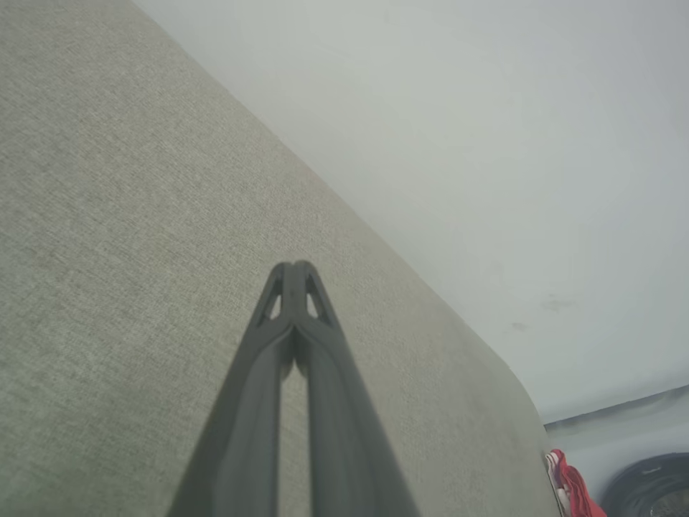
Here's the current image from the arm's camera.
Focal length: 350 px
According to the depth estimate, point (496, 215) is 72.3 cm from the camera.
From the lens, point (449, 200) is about 70.3 cm away.
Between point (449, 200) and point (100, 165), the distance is 62.3 cm.
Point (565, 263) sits 79.5 cm from the camera.
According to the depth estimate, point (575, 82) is 56.2 cm from the camera.
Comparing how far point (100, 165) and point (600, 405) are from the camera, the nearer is point (100, 165).
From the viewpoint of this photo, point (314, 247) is 31.9 cm away.
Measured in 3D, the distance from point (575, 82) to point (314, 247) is 52.7 cm.
